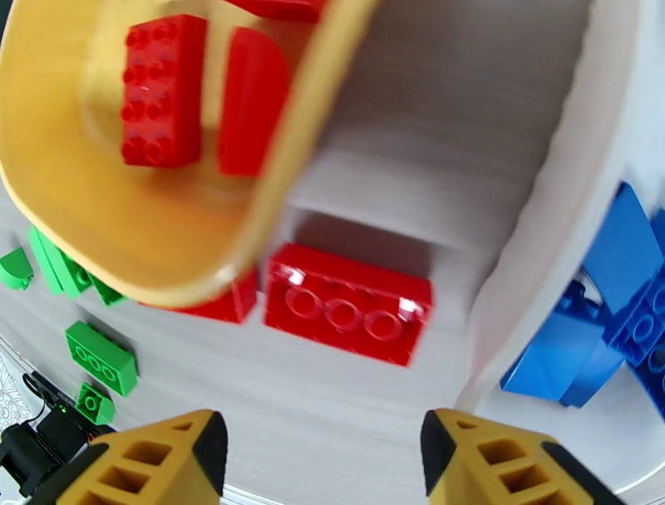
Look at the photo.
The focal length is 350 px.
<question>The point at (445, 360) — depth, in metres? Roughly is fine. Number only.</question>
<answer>0.15</answer>
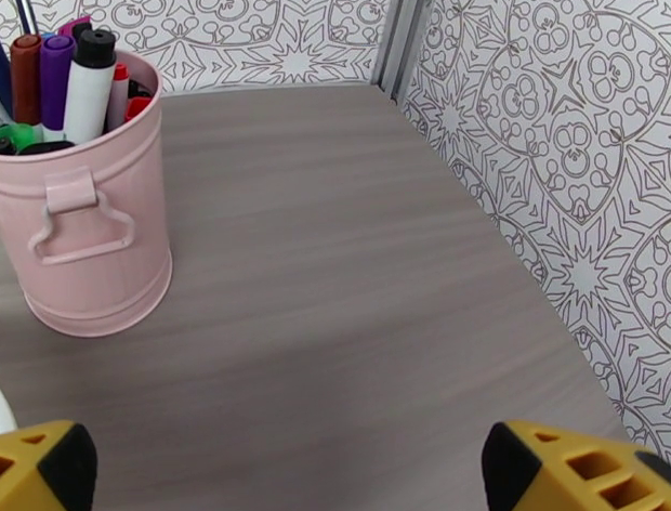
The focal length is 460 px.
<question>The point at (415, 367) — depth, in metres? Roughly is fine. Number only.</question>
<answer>0.24</answer>
